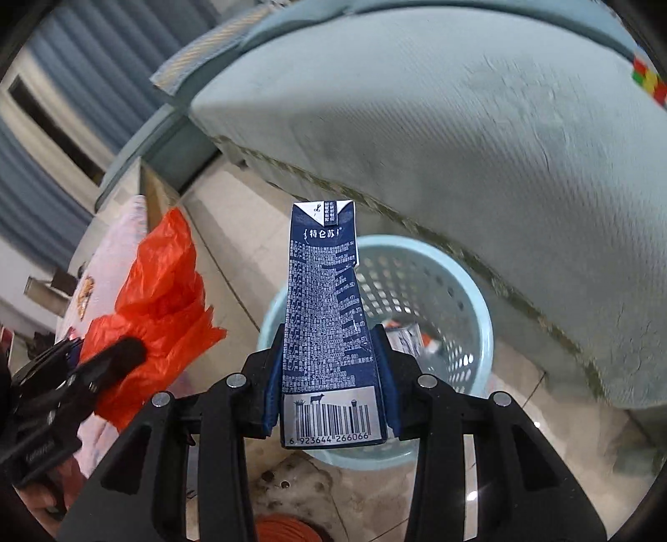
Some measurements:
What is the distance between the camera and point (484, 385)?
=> 0.203 metres
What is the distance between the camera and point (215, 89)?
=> 0.598 metres
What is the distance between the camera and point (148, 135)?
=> 0.922 metres
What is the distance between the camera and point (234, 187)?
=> 1.022 metres
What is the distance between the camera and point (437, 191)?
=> 0.253 metres
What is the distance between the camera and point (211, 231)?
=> 0.935 metres
